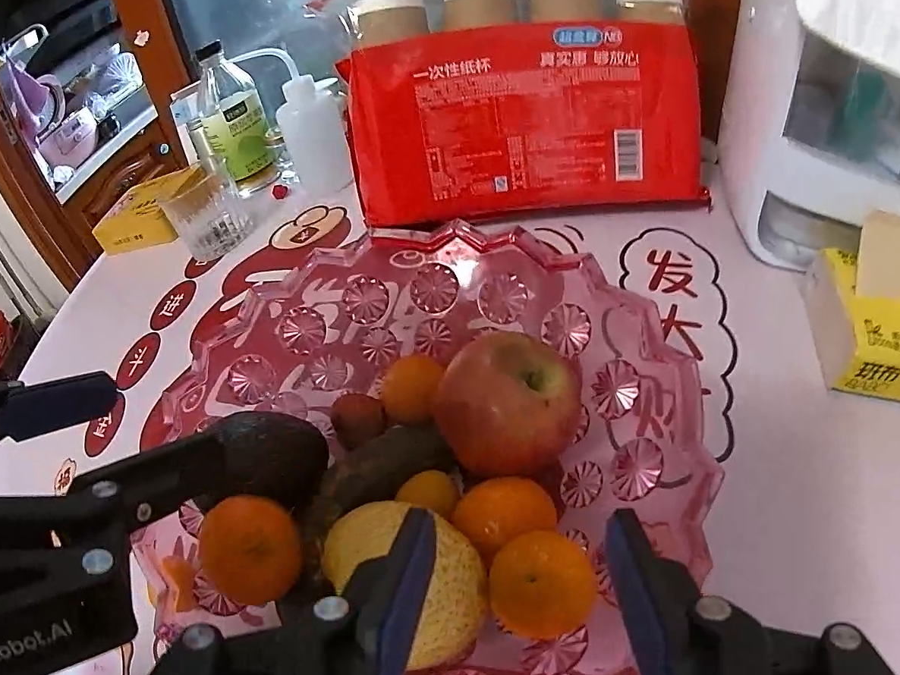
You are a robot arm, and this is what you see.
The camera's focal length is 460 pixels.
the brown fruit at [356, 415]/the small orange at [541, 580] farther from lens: brown fruit
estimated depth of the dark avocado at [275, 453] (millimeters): 186
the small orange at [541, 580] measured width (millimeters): 37
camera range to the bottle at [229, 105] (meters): 0.349
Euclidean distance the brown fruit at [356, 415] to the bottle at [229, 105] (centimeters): 41.1
